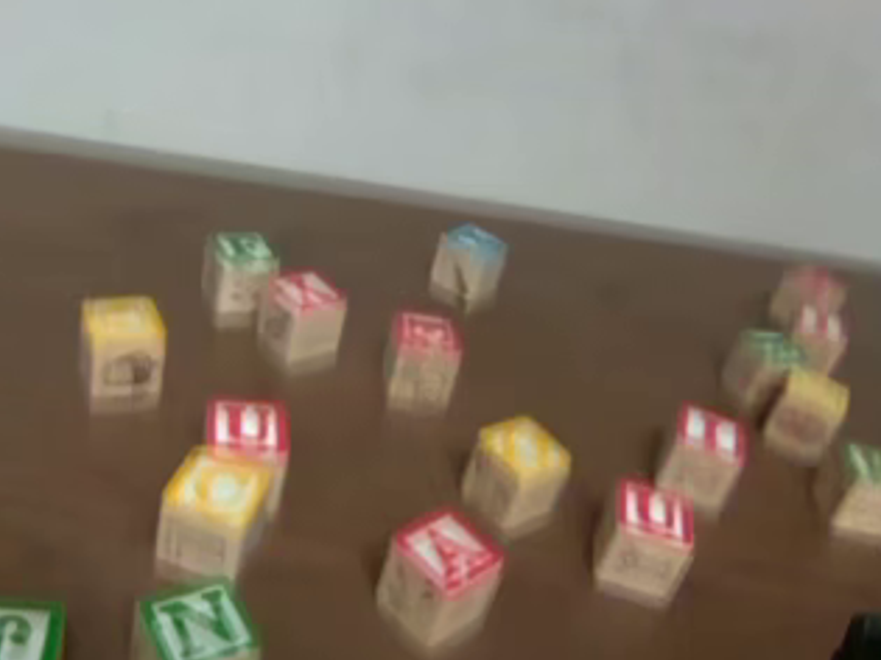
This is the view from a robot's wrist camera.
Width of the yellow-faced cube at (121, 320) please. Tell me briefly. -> Something like 3 cm.
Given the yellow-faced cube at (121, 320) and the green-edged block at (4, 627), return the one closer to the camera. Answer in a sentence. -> The closer one is the green-edged block.
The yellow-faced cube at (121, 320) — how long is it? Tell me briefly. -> Roughly 5 cm at its longest.
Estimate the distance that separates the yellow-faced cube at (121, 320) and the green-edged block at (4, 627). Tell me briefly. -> ~16 cm
